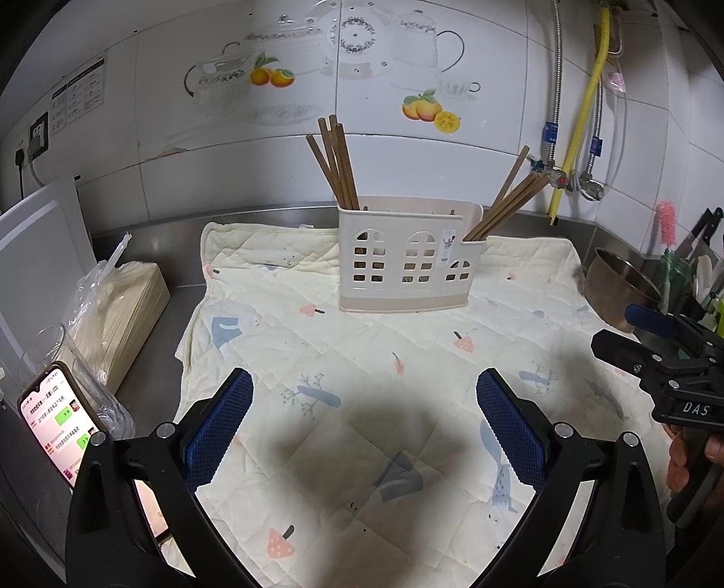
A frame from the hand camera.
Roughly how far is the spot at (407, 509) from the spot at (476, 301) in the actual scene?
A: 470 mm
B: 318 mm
B
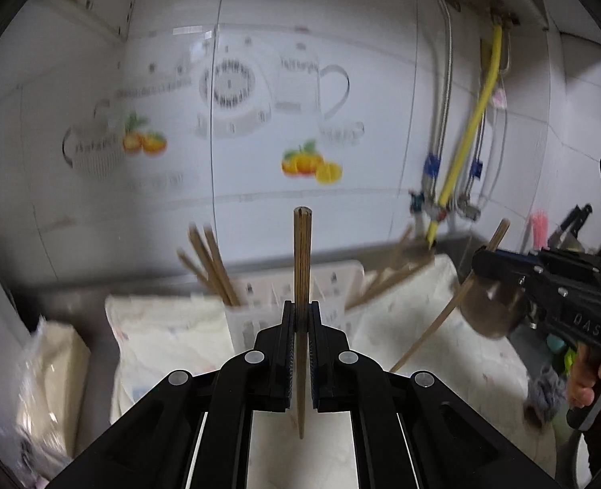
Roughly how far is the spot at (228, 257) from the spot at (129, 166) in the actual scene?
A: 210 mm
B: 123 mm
A
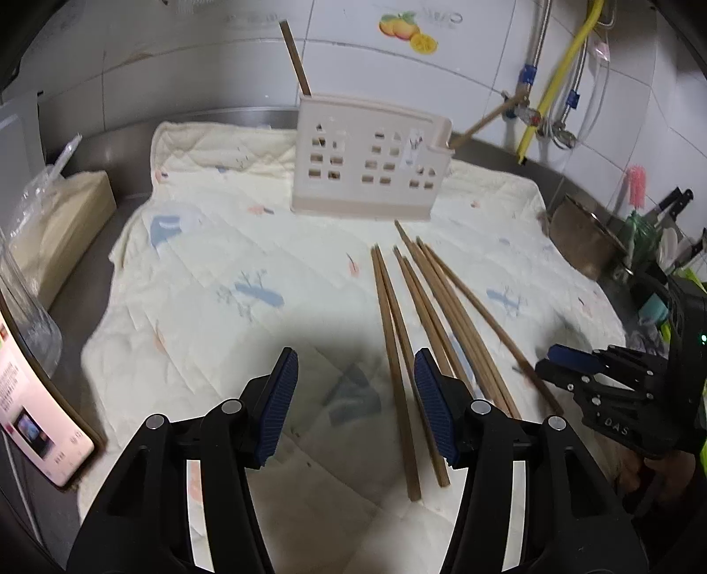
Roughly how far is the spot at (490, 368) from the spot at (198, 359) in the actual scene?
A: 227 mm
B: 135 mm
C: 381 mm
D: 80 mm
A
